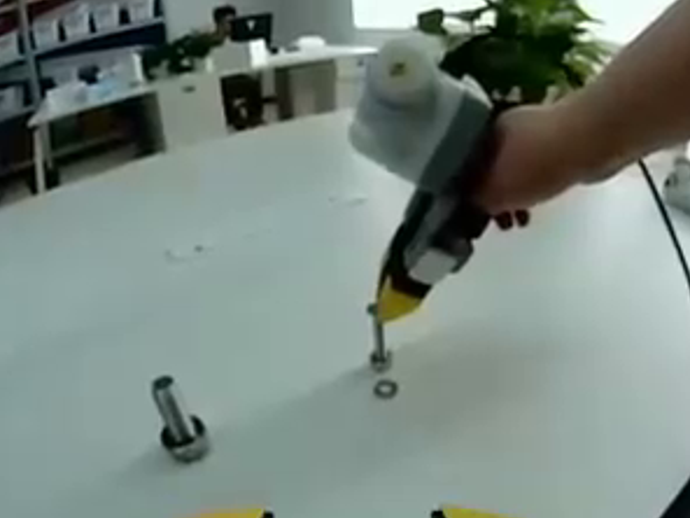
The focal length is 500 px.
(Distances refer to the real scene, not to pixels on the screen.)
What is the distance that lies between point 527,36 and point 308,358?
799 millimetres

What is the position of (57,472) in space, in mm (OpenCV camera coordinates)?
(-232, 166, 321)

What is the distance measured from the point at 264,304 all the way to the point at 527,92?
66.8cm

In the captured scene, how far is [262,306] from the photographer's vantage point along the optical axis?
51.4 cm

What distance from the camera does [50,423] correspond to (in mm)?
369

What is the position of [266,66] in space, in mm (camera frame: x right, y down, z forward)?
(-502, -1254, 3024)

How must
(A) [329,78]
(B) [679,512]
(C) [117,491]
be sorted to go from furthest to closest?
(A) [329,78] → (C) [117,491] → (B) [679,512]

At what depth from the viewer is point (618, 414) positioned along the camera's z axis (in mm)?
340

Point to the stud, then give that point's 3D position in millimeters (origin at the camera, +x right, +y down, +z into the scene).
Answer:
(175, 418), at (-120, 111, 323)

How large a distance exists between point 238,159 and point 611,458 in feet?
2.954

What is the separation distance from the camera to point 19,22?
3.927 m

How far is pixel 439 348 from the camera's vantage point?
0.434m

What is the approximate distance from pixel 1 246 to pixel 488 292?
827mm

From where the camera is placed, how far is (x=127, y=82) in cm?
292.4

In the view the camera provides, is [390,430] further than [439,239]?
Yes

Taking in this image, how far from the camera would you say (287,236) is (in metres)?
0.660

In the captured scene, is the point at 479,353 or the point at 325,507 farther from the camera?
the point at 479,353

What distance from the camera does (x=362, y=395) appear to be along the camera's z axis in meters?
0.387
